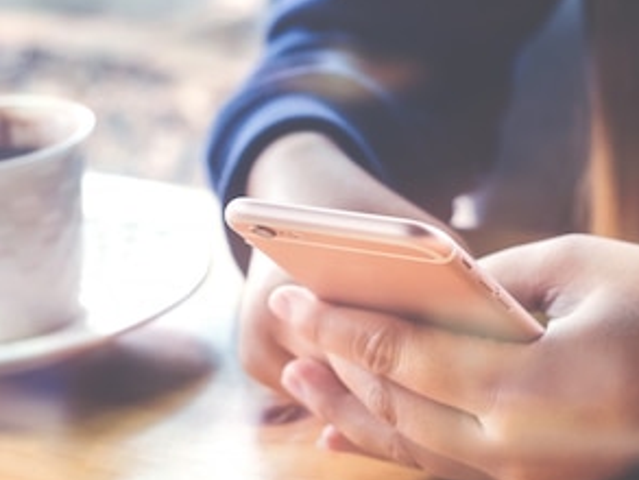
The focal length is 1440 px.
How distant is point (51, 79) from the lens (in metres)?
1.94

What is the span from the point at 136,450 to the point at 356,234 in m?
0.14

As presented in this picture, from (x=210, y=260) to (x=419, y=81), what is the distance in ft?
0.56

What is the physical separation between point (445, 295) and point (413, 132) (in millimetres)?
249

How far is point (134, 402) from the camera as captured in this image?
543 mm

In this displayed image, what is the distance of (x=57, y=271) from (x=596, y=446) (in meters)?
0.22

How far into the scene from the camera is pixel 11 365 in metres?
0.54

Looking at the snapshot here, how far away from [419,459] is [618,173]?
1.33 ft

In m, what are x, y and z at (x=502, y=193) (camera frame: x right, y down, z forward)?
(0.11, -0.03, 0.87)

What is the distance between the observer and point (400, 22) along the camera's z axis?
29.1 inches

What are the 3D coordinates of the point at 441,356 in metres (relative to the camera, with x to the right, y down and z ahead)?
(0.04, 0.04, 0.47)

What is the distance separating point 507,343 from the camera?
467 mm

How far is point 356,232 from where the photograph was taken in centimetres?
41

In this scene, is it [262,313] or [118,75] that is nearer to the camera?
[262,313]

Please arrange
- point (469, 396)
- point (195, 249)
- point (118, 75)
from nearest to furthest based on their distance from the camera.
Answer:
1. point (469, 396)
2. point (195, 249)
3. point (118, 75)

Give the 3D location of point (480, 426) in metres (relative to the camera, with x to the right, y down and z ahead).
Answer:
(0.05, 0.06, 0.47)

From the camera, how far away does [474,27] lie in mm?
781

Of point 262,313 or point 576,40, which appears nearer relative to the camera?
point 262,313

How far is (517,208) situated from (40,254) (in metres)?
0.40

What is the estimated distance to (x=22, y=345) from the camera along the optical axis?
1.80 feet

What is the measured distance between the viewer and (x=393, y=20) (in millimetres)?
738

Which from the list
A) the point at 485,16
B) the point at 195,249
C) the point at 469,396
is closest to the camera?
the point at 469,396

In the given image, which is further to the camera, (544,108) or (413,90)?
(544,108)
